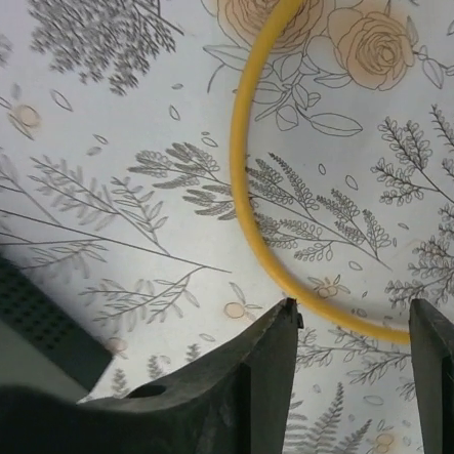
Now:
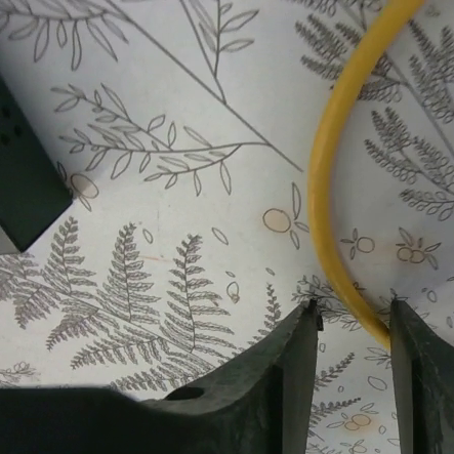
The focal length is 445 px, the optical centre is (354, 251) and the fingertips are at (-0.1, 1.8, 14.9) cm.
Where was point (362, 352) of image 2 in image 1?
[345, 379]
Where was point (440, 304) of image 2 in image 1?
[371, 316]
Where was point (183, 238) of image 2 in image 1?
[186, 350]
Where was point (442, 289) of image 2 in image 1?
[364, 304]
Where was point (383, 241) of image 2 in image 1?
[304, 291]
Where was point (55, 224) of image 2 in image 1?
[108, 376]
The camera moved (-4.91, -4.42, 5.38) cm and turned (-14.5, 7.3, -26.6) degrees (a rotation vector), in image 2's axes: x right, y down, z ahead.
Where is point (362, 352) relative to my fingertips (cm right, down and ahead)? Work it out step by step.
Same point in image 1: (345, 379)
Lens distortion: small
With the camera's turn undone = (345, 379) rotated by (14.5, -7.3, 26.6) degrees = (261, 238)
Parallax in y = 238 − 352 = -114 px
Pixels from centre = 238 − 251 = -13 px
Depth = (focal length × move down − pixels from centre × move ahead) / parallax = (445 × (-4.42) − (-13) × 5.38) / (-114) = (-1966.9 − (-69.94)) / (-114) = -1896.96 / (-114) = 16.6 cm
Right of the camera = (x − centre x) × depth / focal length = (362 − 354) × 16.6 / 445 = 0.3 cm
Down from the camera = (y − centre y) × depth / focal length = (352 − 251) × 16.6 / 445 = 3.8 cm
Offset = (right, down, depth) − fingertips = (0.3, 3.8, 16.6) − (-0.1, 1.8, 14.9) = (0.4, 2.0, 1.7) cm
Would closing now pinch that exact spot? no
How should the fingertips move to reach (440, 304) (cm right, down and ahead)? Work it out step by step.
Same point in image 1: (371, 316)
Lens distortion: small
With the camera's turn undone = (371, 316) rotated by (14.5, -7.3, 26.6) degrees = (311, 194)
Parallax in x = 311 − 440 = -129 px
Pixels from centre = 311 − 354 = -43 px
Depth = (focal length × move right − pixels from centre × move ahead) / parallax = (445 × (-4.91) − (-43) × 5.38) / (-129) = (-2184.95 − (-231.34)) / (-129) = -1953.61 / (-129) = 15.1 cm
Right of the camera = (x − centre x) × depth / focal length = (440 − 354) × 15.1 / 445 = 2.9 cm
Down from the camera = (y − centre y) × depth / focal length = (304 − 251) × 15.1 / 445 = 1.8 cm
Offset = (right, down, depth) − fingertips = (2.9, 1.8, 15.1) − (-0.1, 1.8, 14.9) = (3.0, 0.0, 0.2) cm
Would closing now pinch that exact spot? maybe
